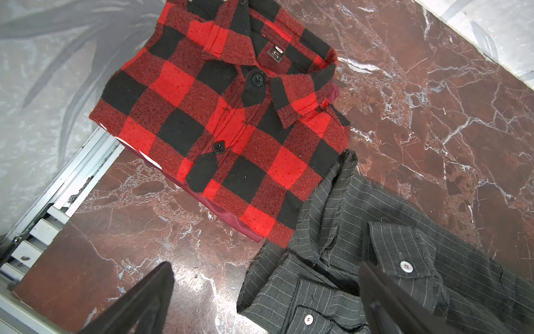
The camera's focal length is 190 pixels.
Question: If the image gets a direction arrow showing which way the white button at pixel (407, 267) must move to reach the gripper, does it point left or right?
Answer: left

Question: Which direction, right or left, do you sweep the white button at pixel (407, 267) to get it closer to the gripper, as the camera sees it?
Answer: left

